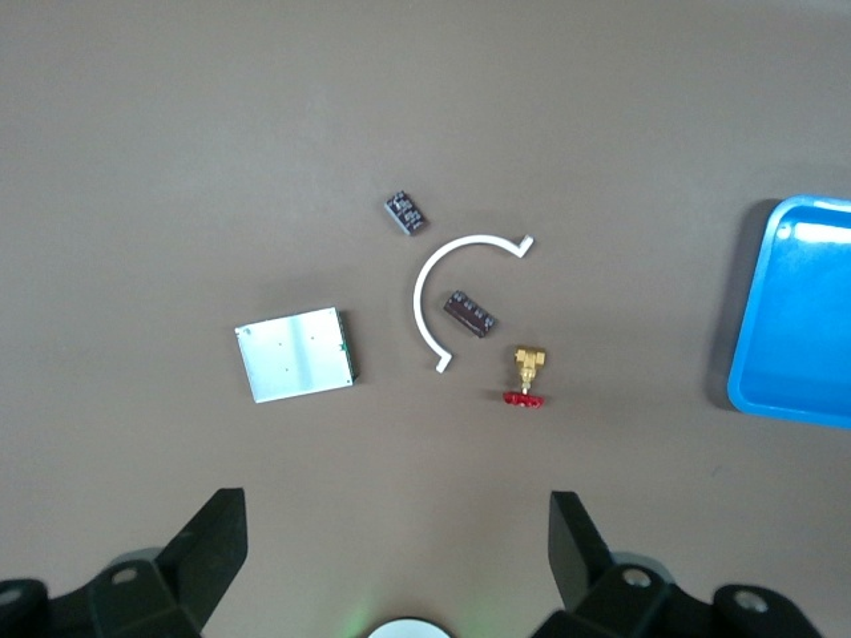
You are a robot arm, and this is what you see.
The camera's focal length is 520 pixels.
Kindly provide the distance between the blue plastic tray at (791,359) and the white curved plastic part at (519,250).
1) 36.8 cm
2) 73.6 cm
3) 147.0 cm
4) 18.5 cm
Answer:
1)
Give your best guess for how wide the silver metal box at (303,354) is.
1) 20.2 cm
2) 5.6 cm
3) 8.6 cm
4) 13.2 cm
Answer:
4)
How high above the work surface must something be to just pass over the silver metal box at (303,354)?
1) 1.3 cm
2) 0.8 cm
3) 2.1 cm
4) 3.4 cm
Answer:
4)
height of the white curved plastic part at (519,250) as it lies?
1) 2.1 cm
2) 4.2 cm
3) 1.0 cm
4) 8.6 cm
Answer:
1)
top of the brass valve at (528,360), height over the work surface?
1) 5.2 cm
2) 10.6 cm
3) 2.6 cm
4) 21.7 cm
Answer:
3)
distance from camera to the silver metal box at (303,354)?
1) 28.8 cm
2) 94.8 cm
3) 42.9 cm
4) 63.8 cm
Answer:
4)
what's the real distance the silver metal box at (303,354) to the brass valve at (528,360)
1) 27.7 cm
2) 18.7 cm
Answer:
1)
